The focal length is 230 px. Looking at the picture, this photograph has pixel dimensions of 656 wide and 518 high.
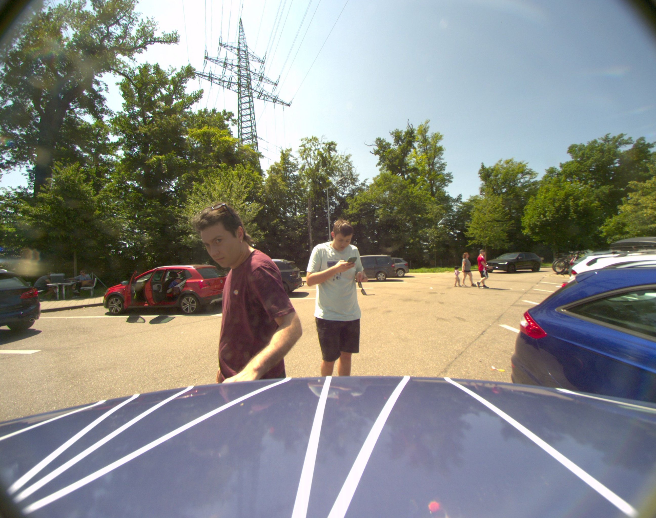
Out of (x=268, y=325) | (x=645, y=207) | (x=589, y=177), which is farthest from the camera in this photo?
(x=589, y=177)

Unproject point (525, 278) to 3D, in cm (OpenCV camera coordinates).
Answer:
(1273, 111, 1497)

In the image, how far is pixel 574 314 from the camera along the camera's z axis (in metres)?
1.61

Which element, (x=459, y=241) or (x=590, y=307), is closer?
(x=590, y=307)

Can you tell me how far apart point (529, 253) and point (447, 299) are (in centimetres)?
4146

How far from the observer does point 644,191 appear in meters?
14.2

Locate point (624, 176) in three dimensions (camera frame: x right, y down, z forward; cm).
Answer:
(5579, -1609, 4351)

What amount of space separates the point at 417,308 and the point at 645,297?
248 inches

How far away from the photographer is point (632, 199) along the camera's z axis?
47.8 ft

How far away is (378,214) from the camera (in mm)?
27056

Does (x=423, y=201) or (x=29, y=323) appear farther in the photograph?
(x=423, y=201)

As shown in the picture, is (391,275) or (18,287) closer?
(18,287)

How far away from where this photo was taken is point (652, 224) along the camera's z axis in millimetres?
14360

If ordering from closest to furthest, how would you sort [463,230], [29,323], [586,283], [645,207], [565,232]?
[586,283], [29,323], [645,207], [565,232], [463,230]

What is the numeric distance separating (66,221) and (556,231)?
130 ft

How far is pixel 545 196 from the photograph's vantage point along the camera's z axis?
994 inches

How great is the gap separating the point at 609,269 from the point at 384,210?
26.7 m

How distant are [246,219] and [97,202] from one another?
7.64 metres

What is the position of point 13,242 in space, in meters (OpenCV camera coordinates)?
(-21.22, -1.25, 15.47)

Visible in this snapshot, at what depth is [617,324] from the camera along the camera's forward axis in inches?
53.7

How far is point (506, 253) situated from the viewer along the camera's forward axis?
3582 centimetres

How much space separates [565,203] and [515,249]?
47.0 ft

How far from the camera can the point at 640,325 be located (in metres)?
1.23
